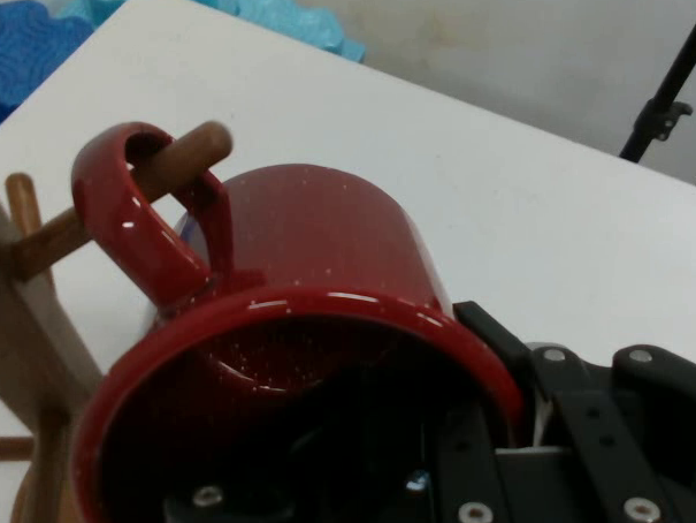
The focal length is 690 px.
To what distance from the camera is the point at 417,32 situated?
1.066 meters

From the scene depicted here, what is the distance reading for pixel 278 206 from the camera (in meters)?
0.164

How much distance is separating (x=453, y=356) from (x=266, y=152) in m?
0.431

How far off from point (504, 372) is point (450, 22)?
3.183ft

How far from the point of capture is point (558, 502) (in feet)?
0.341

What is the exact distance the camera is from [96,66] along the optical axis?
22.80 inches

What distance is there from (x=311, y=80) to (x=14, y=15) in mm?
299

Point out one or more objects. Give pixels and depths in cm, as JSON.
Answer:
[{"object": "red mug", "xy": [318, 235], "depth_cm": 14.7}]

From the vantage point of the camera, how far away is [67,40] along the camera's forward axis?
65.4 centimetres

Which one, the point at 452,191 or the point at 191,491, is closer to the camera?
the point at 191,491

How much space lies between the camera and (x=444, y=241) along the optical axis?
20.05 inches

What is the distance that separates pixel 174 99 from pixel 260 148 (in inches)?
3.41

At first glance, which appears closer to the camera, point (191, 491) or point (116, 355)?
point (191, 491)

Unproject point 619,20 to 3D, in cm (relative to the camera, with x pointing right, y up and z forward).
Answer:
(35.5, 31.6, 92.0)

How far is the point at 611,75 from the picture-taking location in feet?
3.241

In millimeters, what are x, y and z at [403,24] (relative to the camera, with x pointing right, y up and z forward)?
(84, 361, 1065)

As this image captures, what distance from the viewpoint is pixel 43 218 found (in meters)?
0.494

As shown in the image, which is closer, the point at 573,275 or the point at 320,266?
the point at 320,266
